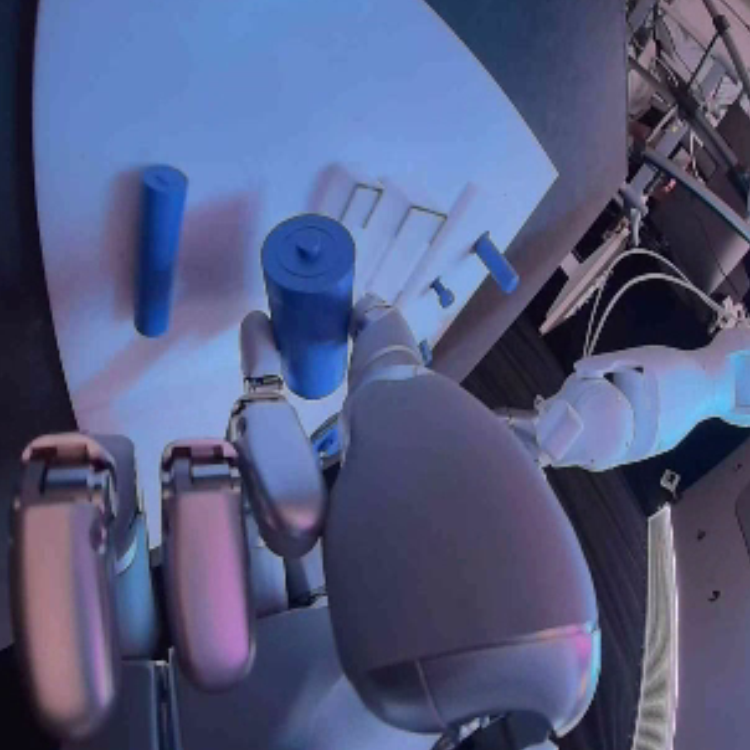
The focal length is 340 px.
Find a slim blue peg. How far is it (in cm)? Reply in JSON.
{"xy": [160, 249], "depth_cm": 9.2}
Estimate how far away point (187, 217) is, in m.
0.10
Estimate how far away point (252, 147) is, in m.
0.10
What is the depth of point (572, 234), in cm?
48.9
